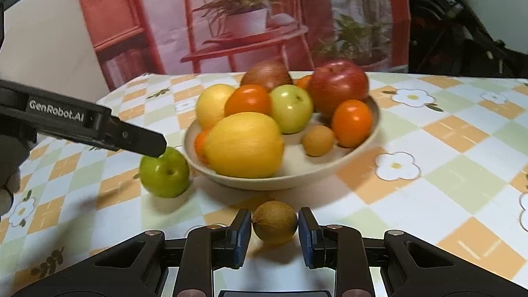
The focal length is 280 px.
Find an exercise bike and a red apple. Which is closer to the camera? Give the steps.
Exercise bike: pixel (451, 42), depth ≈ 95.9 cm
Red apple: pixel (334, 83), depth ≈ 24.9 cm
Compare the depths: 24.9 < 95.9
Closer: red apple
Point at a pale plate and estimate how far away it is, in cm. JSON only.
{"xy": [297, 164], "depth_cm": 24.1}
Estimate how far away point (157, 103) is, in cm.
45.2
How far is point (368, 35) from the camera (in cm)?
104.5
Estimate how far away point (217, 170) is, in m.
0.214
